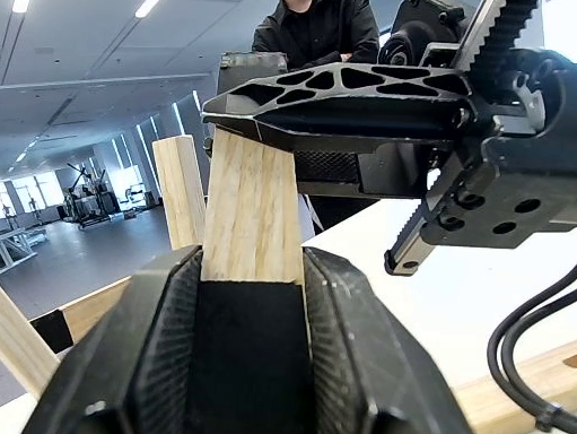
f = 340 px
How far away from the viewer does the spot at pixel x=172, y=312 sit?
6.5 cm.
Estimate the distance that separates the spot at pixel x=281, y=260 and the spot at pixel x=207, y=388.
3.9 cm.
Could you estimate how much farther the spot at pixel x=277, y=62 is from the camera than the spot at pixel x=463, y=244?
4.0 cm.
Is the spot at pixel x=207, y=388 or the spot at pixel x=23, y=363 the nearer one?
The spot at pixel x=207, y=388.
i need the depth for the spot at pixel x=281, y=260
9.7 cm.
Could you estimate how far the spot at pixel x=461, y=78 is from the camera?
11.1 cm.
